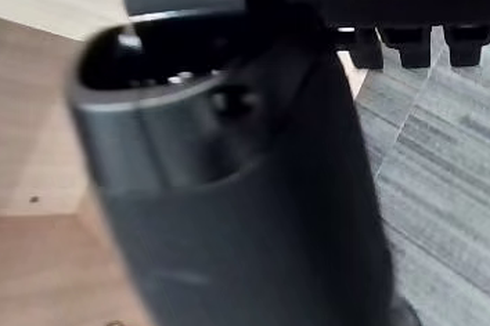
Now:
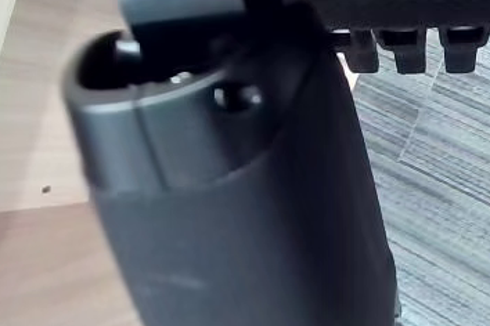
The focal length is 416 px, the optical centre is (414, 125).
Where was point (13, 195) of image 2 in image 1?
[0, 202]
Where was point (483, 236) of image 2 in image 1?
[430, 285]
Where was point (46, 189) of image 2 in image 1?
[34, 199]
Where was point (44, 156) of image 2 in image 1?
[33, 168]
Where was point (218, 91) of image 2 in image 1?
on the gripper
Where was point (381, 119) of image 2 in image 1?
hidden
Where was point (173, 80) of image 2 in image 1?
on the gripper
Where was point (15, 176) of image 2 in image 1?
[4, 185]
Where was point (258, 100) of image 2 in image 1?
on the gripper
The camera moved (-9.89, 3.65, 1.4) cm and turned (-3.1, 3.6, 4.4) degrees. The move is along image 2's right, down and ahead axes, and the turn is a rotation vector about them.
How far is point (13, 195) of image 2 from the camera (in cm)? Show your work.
In image 1: (0, 202)
Lens distortion: too large to triangulate
Estimated depth ≈ 58.5 cm
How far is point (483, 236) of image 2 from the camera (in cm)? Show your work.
In image 1: (430, 285)
Lens distortion: small
With the camera's turn undone = (430, 285) rotated by (3.1, -3.6, -4.4) degrees = (415, 259)
Shift in x = 415 - 483 = -68 px
Pixels from centre = 415 - 414 = 1 px
Depth = (focal length × move right - pixels from centre × move ahead) / shift = (416 × (-9.89) - 1 × 1.4) / (-68) = (-4114.24 - 1.4) / (-68) = -4115.64 / (-68) = 60.5 cm
